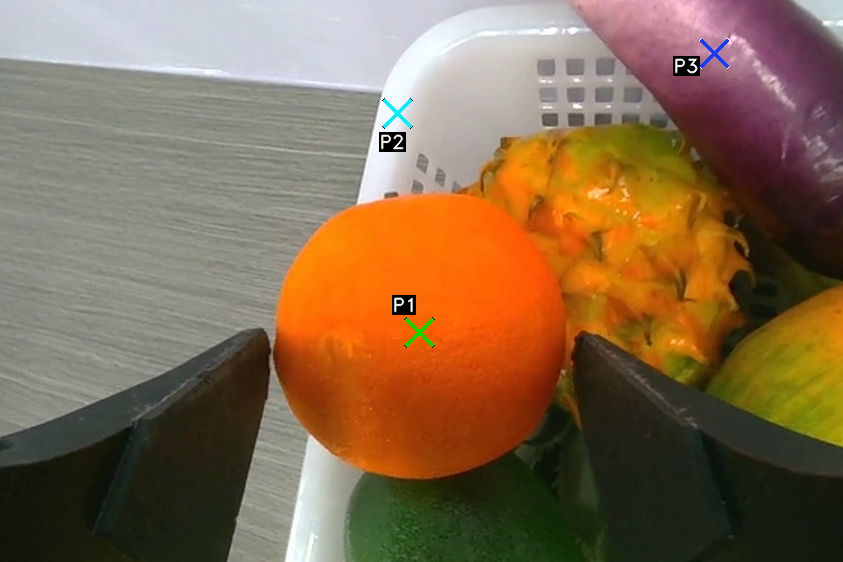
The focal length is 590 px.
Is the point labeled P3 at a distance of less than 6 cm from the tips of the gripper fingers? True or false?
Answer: False.
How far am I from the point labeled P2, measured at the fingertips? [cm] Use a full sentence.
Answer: The point labeled P2 sits 9.6 cm from the gripper's fingertips.
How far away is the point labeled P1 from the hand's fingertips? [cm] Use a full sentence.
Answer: The separation between the fingertips and the point labeled P1 measures 2.5 cm.
